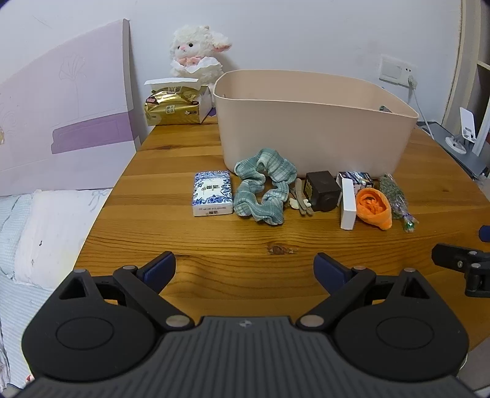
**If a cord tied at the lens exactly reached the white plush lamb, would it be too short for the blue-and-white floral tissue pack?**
No

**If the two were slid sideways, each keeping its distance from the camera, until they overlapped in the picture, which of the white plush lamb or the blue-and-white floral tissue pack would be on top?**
The blue-and-white floral tissue pack

